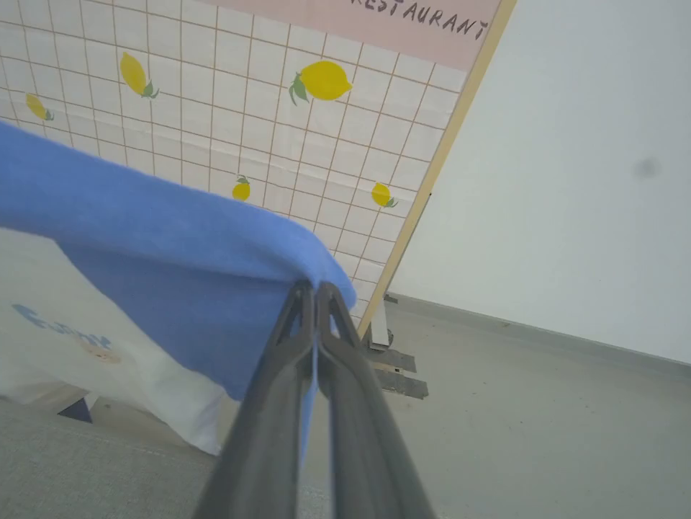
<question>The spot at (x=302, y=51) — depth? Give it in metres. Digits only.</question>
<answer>0.468</answer>
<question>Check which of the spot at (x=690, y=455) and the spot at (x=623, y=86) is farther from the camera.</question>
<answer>spot at (x=690, y=455)</answer>
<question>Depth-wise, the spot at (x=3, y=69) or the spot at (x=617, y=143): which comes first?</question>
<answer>spot at (x=3, y=69)</answer>
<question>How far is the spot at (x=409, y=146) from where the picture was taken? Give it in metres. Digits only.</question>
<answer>0.541</answer>
